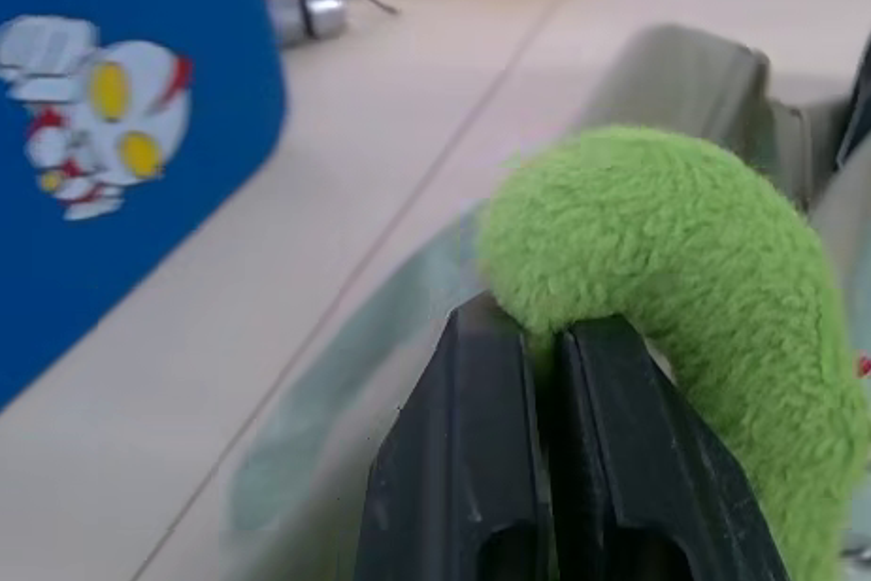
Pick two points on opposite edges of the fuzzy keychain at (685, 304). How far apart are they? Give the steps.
True size ~ 5.2 cm
Edges: (532, 158), (867, 477)
Size in the image = sqrt((867 - 532)**2 + (477 - 158)**2) = 463 px
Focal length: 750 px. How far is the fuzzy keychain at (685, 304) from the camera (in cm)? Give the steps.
Distance from the camera = focal length * true size / size in the image = 750 * 5.2 / 463 = 8.4 cm
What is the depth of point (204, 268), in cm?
38.2
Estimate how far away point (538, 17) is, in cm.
53.5
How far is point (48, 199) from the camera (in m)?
0.318
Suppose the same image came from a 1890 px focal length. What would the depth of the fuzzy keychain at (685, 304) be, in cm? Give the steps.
Distance from the camera = focal length * true size / size in the image = 1890 * 5.2 / 463 = 21.2 cm
